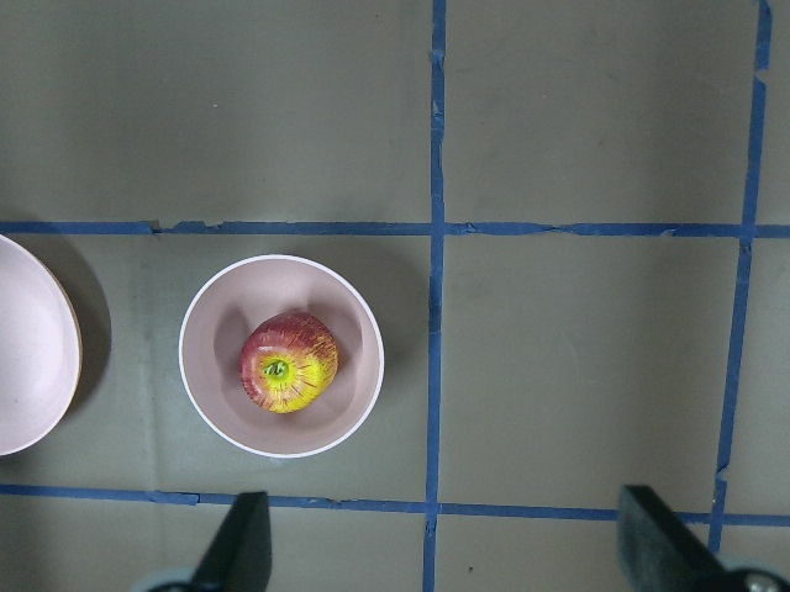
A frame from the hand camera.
1. Is the apple positioned to the left or right of the gripper in this frame? Reply in plain English.
From what I can see, left.
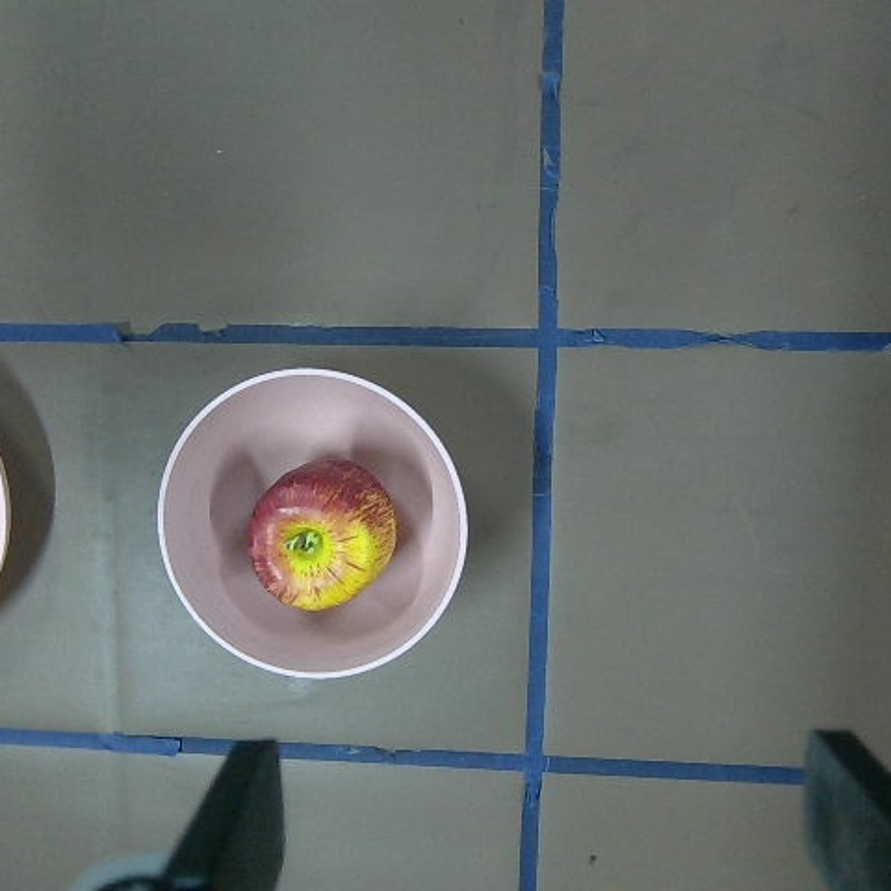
2. Is the apple positioned to the left or right of the gripper in this frame? Reply in plain English.
From what I can see, left.
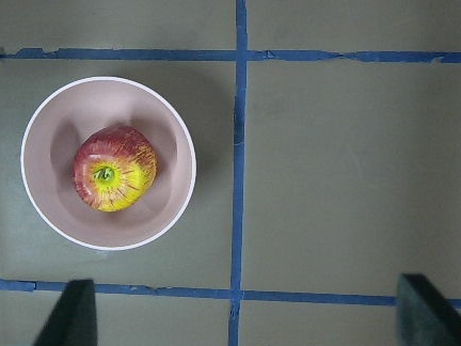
3. Is the apple positioned to the left or right of the gripper in this frame? Reply in plain English.
From what I can see, left.
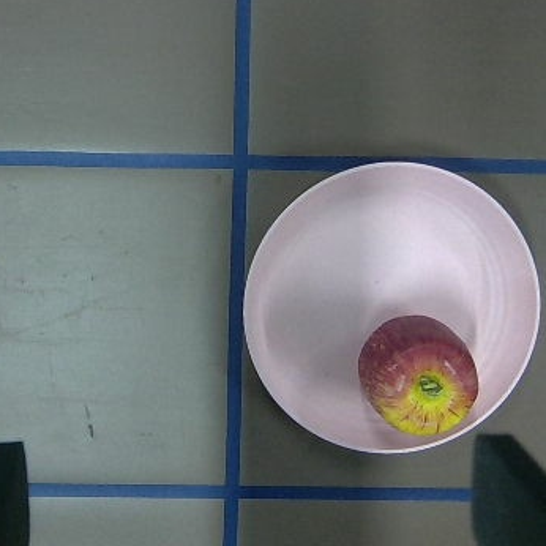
4. Is the plate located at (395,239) positioned to the left or right of the gripper in this frame? Reply in plain English.
From what I can see, right.
